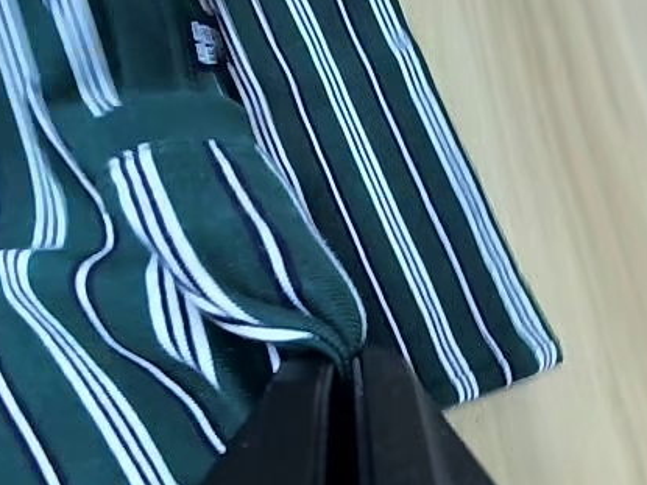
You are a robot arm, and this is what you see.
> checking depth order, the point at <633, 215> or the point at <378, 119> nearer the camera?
The point at <378, 119>, I think.
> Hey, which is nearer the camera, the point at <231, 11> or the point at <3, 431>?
I'd say the point at <3, 431>.
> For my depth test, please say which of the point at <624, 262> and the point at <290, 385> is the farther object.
Farther: the point at <624, 262>
